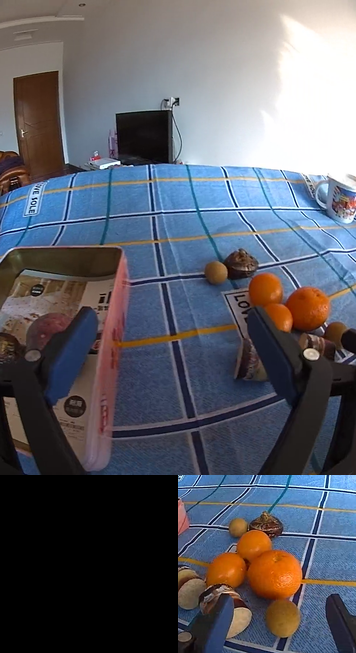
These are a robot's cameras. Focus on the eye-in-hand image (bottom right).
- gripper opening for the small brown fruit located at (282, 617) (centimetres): 2.6
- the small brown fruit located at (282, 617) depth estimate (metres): 0.136
